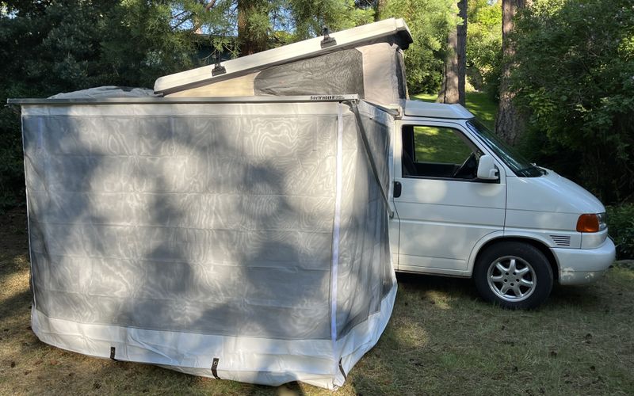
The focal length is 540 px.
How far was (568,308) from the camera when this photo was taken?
5.86m

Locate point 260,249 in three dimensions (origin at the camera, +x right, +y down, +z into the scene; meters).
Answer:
(-0.42, 0.39, 4.05)

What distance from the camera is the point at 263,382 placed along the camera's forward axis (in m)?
4.04

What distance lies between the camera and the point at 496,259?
18.5 ft

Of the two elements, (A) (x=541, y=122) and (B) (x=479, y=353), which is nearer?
(B) (x=479, y=353)

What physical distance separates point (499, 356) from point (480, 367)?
1.06 ft

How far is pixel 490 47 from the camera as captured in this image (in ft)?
59.8

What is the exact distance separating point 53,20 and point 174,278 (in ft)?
25.6

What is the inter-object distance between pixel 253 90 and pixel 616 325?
4452 mm

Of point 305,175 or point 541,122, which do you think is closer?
point 305,175

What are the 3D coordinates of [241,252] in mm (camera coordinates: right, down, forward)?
(-570, 409, 4078)

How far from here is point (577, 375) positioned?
441cm

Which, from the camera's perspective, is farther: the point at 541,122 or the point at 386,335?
the point at 541,122

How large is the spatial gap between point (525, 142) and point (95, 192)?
10.7 metres

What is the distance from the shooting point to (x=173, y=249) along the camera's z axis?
13.7 feet

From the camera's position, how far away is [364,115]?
4.15 m

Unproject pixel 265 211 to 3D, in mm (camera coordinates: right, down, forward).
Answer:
(-387, 98, 4039)

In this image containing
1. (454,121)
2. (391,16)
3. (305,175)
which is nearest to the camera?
(305,175)

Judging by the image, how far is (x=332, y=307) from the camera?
3955 mm

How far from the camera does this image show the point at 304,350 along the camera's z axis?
158 inches

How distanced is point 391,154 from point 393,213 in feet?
2.04

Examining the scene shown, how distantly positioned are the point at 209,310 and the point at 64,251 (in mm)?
1309

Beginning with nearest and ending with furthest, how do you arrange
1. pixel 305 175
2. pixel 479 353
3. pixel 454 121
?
pixel 305 175 → pixel 479 353 → pixel 454 121
